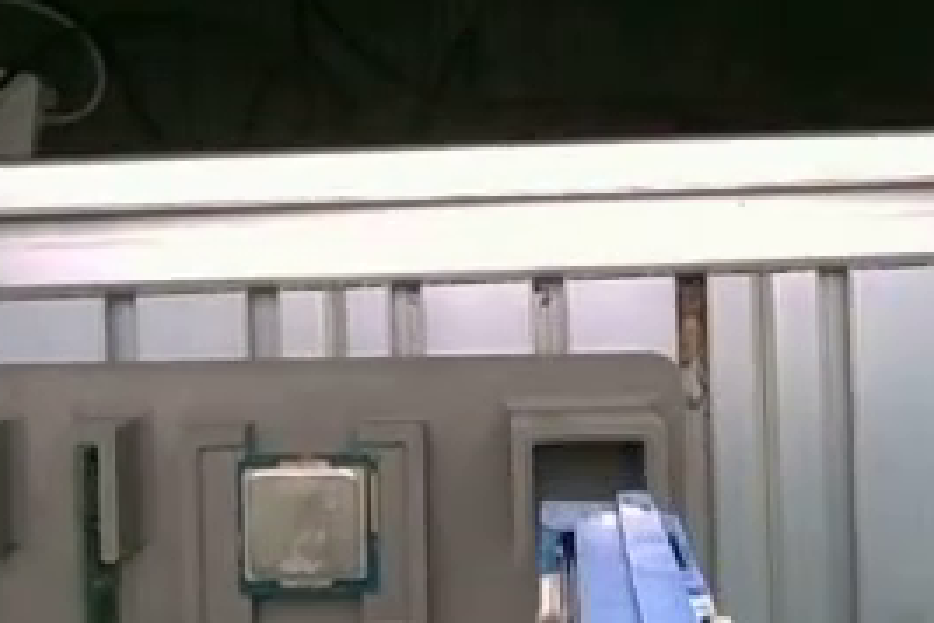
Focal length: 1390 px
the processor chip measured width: 34 mm
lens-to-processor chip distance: 367 mm
